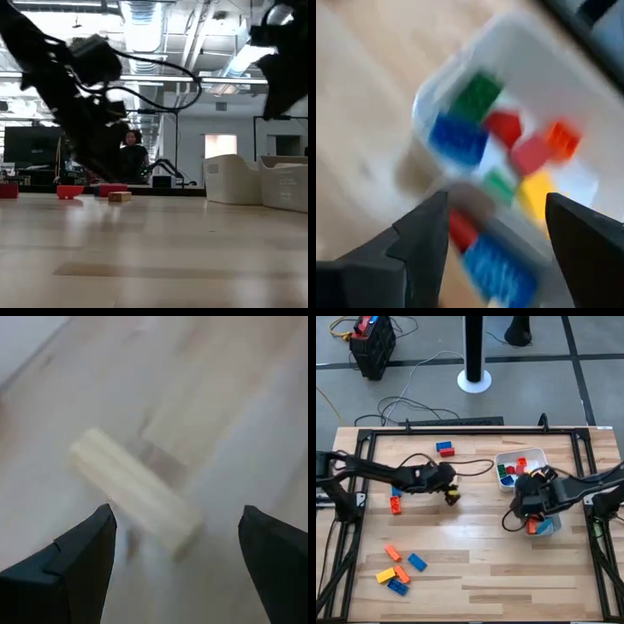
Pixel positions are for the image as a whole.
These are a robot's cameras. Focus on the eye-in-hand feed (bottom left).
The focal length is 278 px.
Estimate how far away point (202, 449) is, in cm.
14.7
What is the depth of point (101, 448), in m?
0.149
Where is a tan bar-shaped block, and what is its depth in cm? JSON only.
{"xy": [134, 491], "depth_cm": 14.1}
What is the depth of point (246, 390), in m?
0.158
